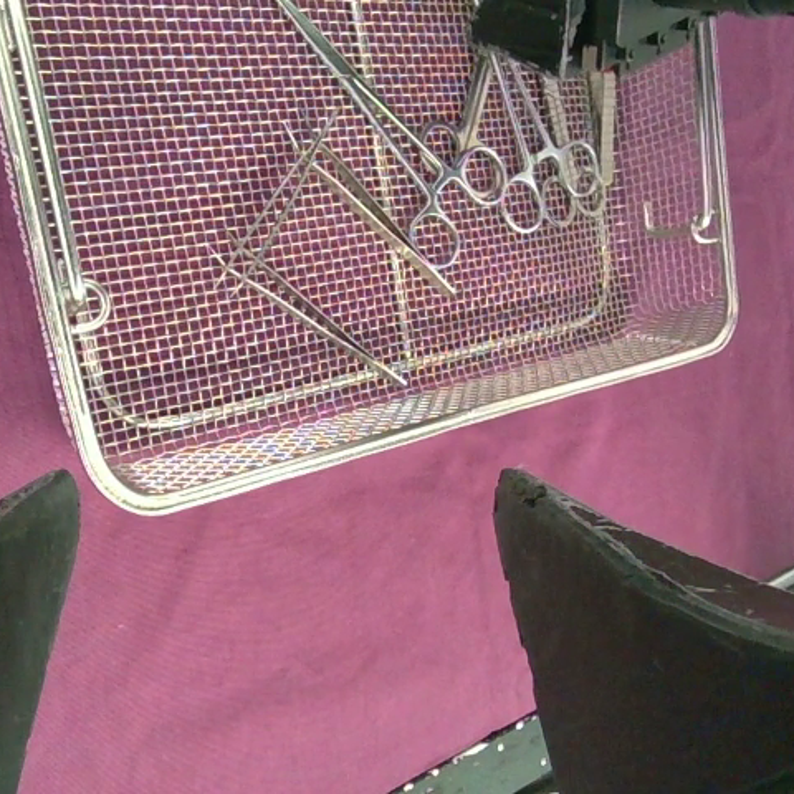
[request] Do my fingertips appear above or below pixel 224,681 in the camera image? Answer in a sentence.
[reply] The fingertips appear above pixel 224,681 in the camera image.
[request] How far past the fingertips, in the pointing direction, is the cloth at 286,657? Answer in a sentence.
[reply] The remaining forward travel before the fingers are even with the cloth is 4.1 cm.
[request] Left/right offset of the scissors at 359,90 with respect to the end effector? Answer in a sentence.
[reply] The left-right offset of the scissors at 359,90 with respect to the end effector is 3.4 cm to the right.
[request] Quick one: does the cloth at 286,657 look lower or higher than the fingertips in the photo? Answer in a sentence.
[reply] The cloth at 286,657 is lower in the photo.
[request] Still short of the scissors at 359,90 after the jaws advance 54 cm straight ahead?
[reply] No.
